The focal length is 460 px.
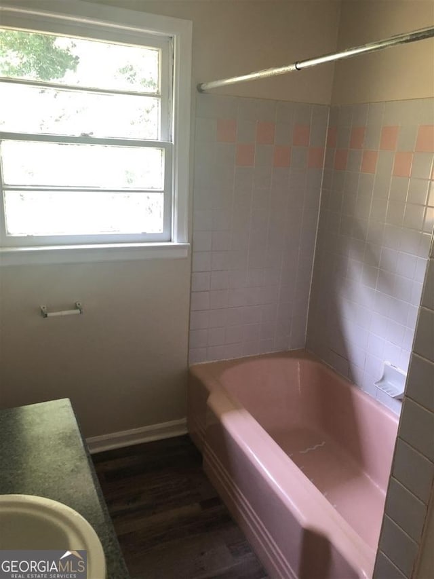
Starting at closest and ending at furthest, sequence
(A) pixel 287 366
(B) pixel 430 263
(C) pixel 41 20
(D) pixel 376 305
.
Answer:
(B) pixel 430 263 → (C) pixel 41 20 → (D) pixel 376 305 → (A) pixel 287 366

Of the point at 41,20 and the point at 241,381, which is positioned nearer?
the point at 41,20

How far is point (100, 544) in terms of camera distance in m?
0.91

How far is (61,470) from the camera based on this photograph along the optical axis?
1152 mm

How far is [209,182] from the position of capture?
2.27m

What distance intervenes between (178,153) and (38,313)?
0.98 metres

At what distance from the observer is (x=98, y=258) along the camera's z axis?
2115 mm

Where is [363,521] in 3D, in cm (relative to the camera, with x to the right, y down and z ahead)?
(62, 98, 196)

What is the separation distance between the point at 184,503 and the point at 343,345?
1128 millimetres

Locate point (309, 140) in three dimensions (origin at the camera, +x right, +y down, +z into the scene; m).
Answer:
(0.48, -0.77, 2.42)

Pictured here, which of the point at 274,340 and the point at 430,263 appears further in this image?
the point at 274,340

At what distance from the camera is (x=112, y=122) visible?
2.08 m

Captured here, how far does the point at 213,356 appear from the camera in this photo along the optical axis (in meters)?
2.55

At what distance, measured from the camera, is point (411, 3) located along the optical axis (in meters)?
1.91

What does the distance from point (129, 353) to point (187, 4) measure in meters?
1.62

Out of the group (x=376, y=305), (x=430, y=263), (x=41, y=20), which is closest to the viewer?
(x=430, y=263)

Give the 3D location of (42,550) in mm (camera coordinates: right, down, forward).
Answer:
(-352, 524, 935)

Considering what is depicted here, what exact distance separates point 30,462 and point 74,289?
1056 millimetres

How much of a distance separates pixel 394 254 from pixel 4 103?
1781mm

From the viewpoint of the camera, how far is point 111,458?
2363 mm

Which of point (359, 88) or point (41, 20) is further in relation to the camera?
point (359, 88)

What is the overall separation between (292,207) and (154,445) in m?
1.47

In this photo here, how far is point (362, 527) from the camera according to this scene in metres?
1.93
